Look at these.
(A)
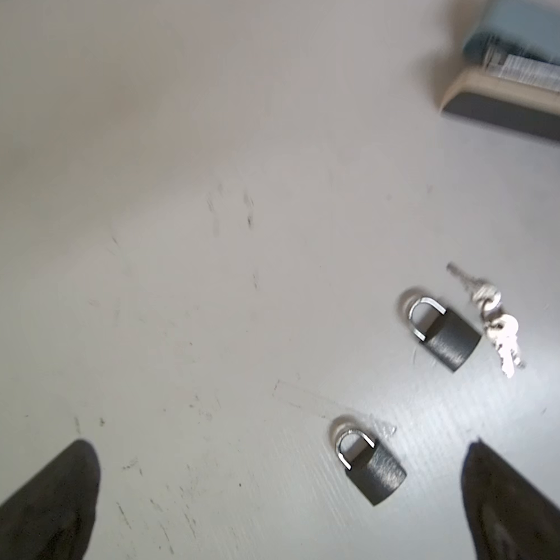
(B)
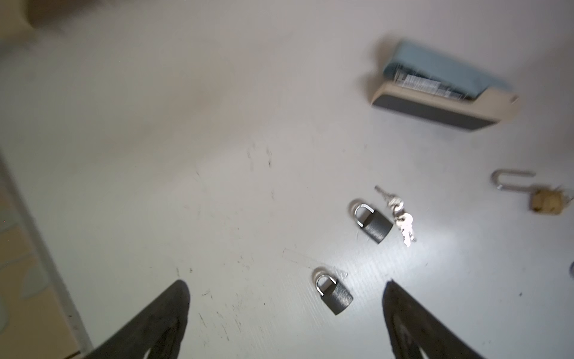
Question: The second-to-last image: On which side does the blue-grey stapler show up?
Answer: right

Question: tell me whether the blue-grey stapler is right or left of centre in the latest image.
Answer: right

